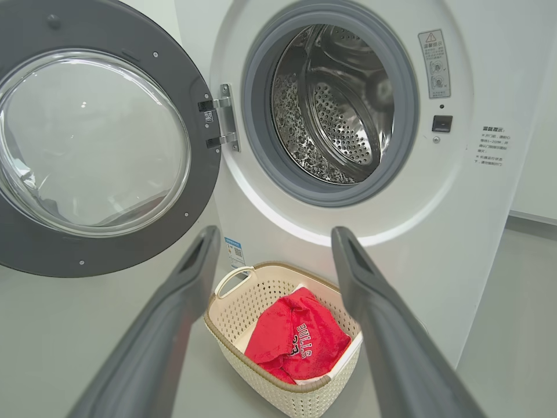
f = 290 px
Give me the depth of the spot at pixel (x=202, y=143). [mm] roughly 565 millimeters
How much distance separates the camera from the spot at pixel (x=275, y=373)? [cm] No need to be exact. roughly 49 centimeters
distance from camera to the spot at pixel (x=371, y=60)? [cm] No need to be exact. roughly 44 centimeters
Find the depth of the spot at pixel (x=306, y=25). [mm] roughly 444 millimeters
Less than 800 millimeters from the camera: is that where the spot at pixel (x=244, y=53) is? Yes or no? yes
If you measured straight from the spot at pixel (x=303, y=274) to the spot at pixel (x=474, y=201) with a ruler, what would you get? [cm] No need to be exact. roughly 35 centimeters
